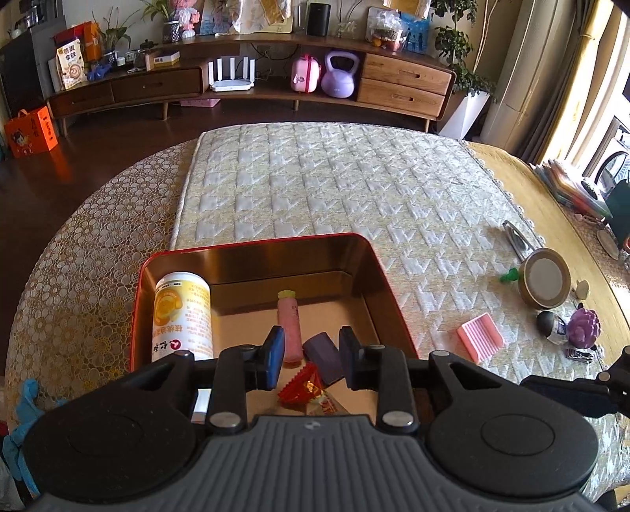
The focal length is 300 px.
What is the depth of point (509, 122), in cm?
136.7
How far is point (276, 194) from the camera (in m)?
0.357
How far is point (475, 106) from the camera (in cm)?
138.9
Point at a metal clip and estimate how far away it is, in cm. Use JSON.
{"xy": [516, 236], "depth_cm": 35.2}
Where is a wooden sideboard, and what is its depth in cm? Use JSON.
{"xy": [393, 79], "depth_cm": 130.0}
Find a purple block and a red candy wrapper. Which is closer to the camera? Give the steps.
Purple block: at (323, 356), depth ≈ 21.5 cm
Red candy wrapper: at (303, 387), depth ≈ 19.0 cm
Compare the depths: 19.0 < 21.5
Answer: red candy wrapper
